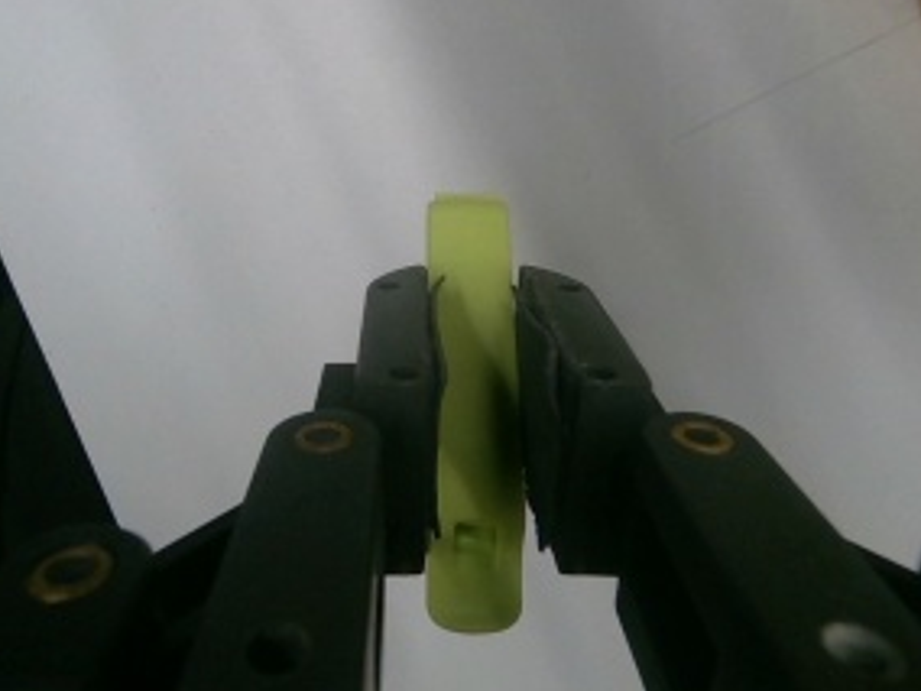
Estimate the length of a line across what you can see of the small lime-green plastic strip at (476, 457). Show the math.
Real span ≈ 5.9 cm
Opposite edges: (476, 196), (476, 630)
Span in the image = 630 - 196 = 434 px
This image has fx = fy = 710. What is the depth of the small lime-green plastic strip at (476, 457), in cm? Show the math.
Depth = focal length * real span / span in the image = 710 * 5.9 / 434 = 9.7 cm
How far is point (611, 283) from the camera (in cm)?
22.4
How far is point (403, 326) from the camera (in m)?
0.089
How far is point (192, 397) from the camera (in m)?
0.225
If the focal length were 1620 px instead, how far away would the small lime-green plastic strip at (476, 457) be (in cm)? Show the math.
Depth = focal length * real span / span in the image = 1620 * 5.9 / 434 = 22.0 cm
